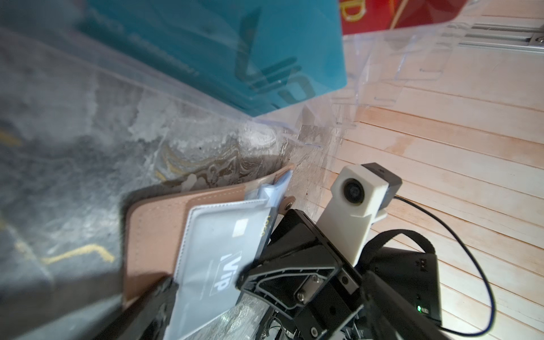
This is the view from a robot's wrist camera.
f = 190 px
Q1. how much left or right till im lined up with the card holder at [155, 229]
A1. left by 5 centimeters

